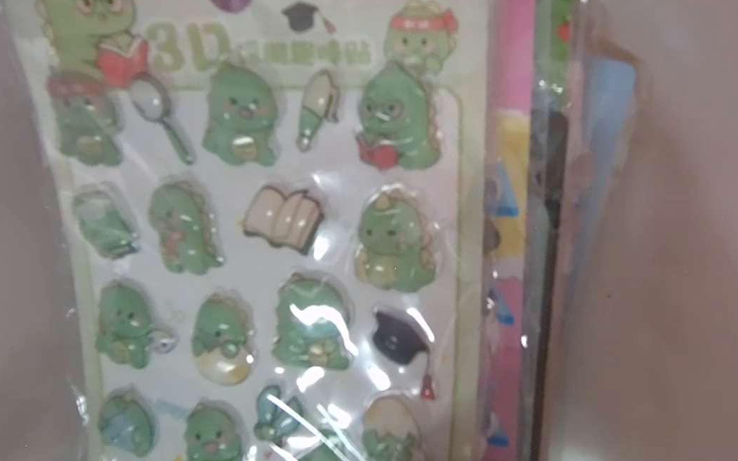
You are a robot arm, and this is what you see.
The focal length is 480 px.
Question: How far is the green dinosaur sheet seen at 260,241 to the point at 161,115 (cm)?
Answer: 3.1 cm

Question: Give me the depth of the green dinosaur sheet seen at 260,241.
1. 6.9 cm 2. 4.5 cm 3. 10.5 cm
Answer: 3

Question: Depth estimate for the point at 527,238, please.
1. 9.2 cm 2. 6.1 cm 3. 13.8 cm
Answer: 1

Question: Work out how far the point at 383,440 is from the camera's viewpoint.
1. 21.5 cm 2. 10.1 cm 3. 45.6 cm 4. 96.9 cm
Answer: 2

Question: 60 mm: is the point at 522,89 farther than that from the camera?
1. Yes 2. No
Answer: 1

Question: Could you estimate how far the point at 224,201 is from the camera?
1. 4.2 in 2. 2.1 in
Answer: 1

